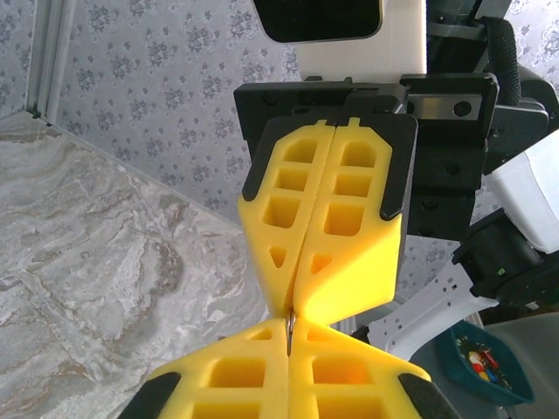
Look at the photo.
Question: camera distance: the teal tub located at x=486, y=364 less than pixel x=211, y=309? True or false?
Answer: false

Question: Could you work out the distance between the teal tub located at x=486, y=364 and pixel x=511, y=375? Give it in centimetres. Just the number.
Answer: 5.9

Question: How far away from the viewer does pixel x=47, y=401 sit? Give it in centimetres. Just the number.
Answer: 39.6

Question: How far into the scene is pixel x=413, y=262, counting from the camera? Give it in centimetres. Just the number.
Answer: 86.0

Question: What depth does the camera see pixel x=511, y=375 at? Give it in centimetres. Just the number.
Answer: 85.6

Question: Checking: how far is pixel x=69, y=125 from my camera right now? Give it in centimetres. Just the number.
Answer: 76.5

